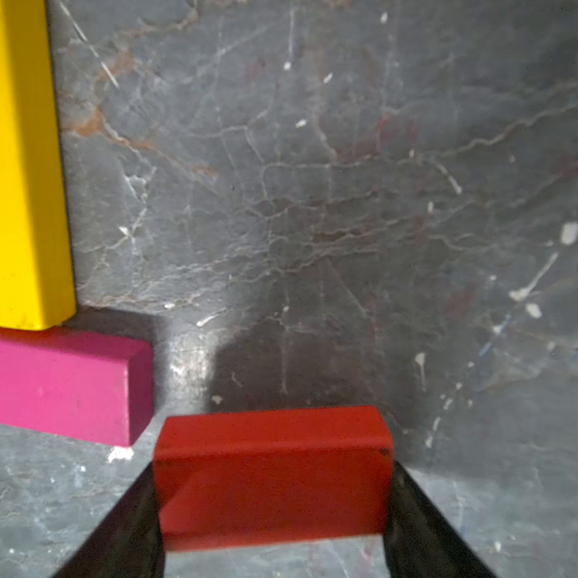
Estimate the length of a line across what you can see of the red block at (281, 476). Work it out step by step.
True size ~ 6.0 cm
Opposite edges: (155, 485), (392, 469)
Size in the image = sqrt((392 - 155)**2 + (485 - 469)**2) = 238 px
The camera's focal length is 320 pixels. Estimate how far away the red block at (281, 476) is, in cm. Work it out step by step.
Distance from the camera = focal length * true size / size in the image = 320 * 6.0 / 238 = 8.1 cm
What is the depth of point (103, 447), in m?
0.12
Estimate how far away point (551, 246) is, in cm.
8.5
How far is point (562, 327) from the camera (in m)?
0.09
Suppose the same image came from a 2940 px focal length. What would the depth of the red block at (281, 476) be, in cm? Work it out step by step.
Distance from the camera = focal length * true size / size in the image = 2940 * 6.0 / 238 = 74.1 cm
